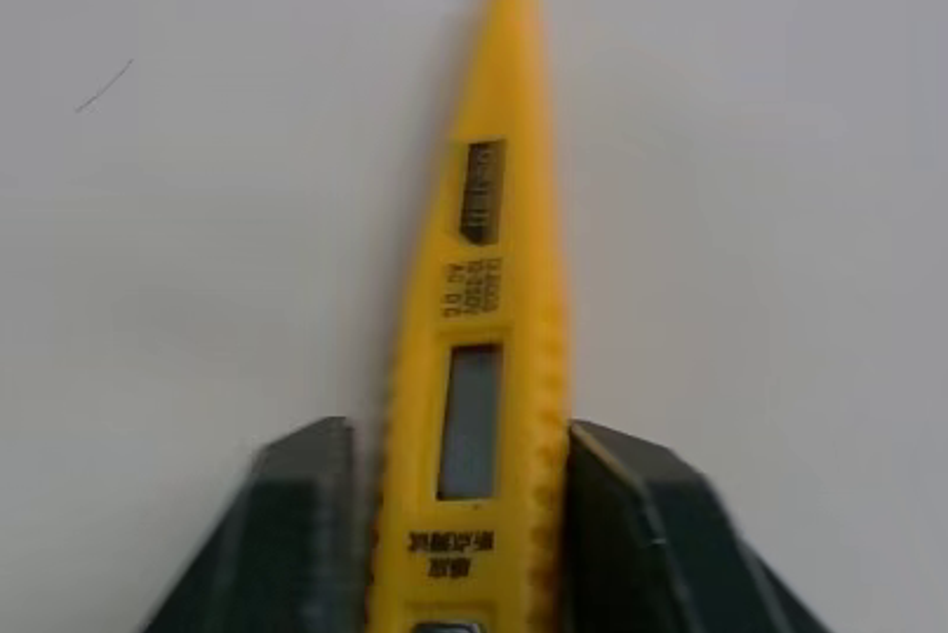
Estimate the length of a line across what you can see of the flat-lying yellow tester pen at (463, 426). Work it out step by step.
True span ≈ 1.8 cm
Endpoints: (389, 423), (565, 431)
Span in pixels = sqrt((565 - 389)^2 + (431 - 423)^2) = 176 px
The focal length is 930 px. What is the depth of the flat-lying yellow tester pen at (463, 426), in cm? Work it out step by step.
Depth = focal length * true span / span in pixels = 930 * 1.8 / 176 = 9.5 cm
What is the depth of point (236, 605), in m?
0.066
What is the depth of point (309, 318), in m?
0.108
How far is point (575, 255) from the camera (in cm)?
10.9
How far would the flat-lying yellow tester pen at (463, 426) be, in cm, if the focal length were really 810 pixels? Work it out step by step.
Depth = focal length * true span / span in pixels = 810 * 1.8 / 176 = 8.3 cm
